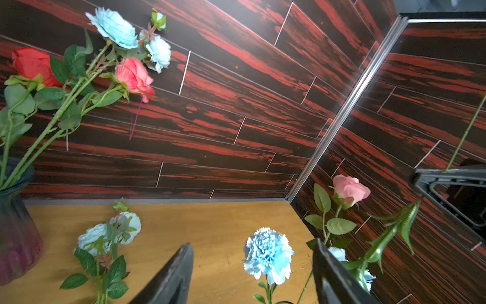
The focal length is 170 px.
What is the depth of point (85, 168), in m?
0.464
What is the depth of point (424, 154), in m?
0.598
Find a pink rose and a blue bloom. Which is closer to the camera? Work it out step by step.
Pink rose: pixel (132, 75), depth ≈ 31.3 cm
Blue bloom: pixel (269, 252), depth ≈ 22.0 cm
Compare the depths: 22.0 < 31.3
Closer: blue bloom
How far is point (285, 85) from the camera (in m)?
0.614
